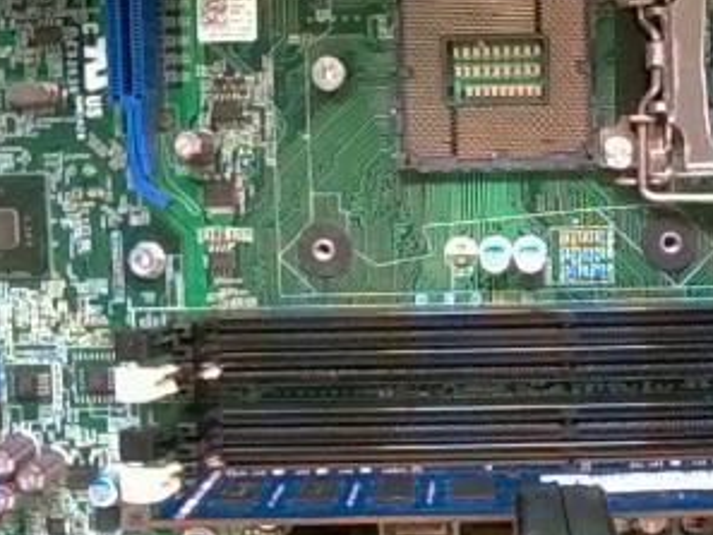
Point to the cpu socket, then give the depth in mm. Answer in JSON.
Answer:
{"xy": [493, 73], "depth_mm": 200}

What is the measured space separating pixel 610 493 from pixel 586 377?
1.17 inches

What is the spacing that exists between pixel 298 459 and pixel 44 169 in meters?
0.085

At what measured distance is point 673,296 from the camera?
19.9 centimetres

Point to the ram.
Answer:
(517,485)

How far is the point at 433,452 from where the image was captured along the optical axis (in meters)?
0.206

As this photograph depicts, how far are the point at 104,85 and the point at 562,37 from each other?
0.100 meters

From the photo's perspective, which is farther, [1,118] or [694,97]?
[1,118]

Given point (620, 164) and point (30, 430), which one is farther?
point (30, 430)

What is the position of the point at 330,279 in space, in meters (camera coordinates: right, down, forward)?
(-0.005, 0.002, 0.211)

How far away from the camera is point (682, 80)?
0.187 meters

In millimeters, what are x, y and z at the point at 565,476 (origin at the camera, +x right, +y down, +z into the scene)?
(42, 42, 187)

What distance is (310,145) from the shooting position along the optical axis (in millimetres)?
209

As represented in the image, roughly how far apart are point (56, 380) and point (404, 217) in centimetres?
8.6

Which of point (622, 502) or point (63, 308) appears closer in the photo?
point (622, 502)

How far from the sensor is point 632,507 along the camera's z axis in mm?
169

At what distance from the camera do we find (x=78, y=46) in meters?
0.215

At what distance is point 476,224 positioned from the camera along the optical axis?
0.670 ft

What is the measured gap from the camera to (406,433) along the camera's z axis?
0.680 feet
